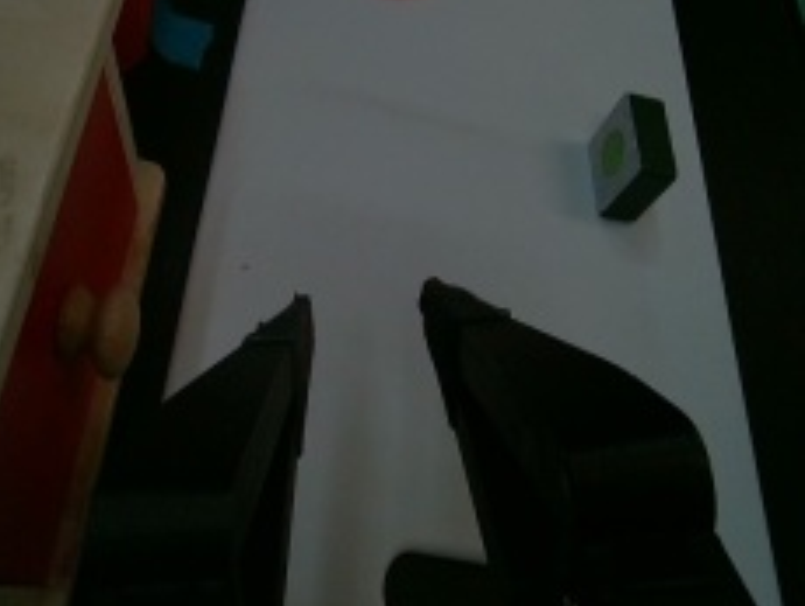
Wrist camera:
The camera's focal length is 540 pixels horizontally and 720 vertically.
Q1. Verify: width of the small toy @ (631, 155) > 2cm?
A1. yes

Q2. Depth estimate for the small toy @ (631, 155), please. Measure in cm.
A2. 25.7

